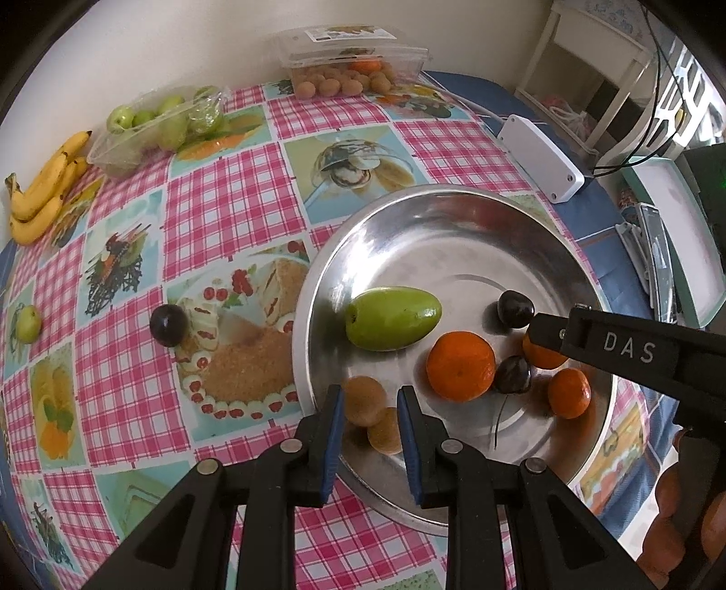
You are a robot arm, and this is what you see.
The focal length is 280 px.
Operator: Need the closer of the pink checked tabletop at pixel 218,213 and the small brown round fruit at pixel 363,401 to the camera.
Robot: Going with the small brown round fruit.
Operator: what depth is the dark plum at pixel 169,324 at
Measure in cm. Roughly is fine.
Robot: That's 14 cm.
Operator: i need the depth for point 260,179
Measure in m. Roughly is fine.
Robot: 0.21 m from the camera.
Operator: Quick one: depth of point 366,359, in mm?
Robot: 168 mm from the camera.
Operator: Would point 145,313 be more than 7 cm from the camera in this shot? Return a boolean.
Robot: True
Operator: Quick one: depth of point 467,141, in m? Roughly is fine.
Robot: The camera is 0.26 m from point 467,141.
